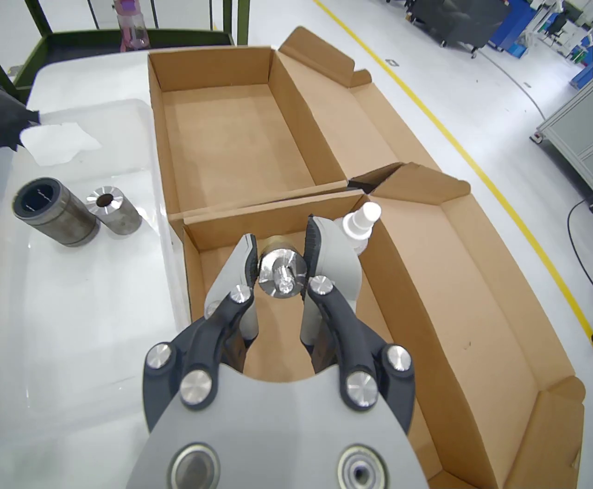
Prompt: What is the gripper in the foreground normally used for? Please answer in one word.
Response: Grasping

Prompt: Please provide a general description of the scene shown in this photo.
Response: A robotic gripper holds a metal part above an open cardboard box, with another open cardboard box just beyond it. Other items, including metal cylinders, lie to the left. The setting appears to be a workshop or laboratory with a light-coloured floor marked by a yellow line.

Prompt: Can you tell me whether the white spray bottle at pixel (362, 221) or the cardboard box at pixel (463, 316) is closer to the camera? Answer in JSON.
Response: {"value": "white spray bottle"}

Prompt: which of the spot at pixel (407, 249) and the spot at pixel (495, 119) does the camera see from farther away
Answer in JSON.
Response: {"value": "spot at pixel (495, 119)"}

Prompt: how far apart the white spray bottle at pixel (362, 221) and the cardboard box at pixel (463, 316)
In cm, please. Roughly is fine. Answer in JSON.
Response: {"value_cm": 19}

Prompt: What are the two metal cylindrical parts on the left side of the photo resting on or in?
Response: The two metal cylindrical parts are resting in a translucent white plastic tray.

Prompt: Which one's nearer, the spot at pixel (145, 144) or the spot at pixel (351, 18)? Answer in JSON.
Response: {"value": "spot at pixel (145, 144)"}

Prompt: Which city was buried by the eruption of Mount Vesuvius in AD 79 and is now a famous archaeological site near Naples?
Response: The city was Pompeii.

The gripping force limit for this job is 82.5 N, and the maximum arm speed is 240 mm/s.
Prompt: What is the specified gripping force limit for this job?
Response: 82.5 N

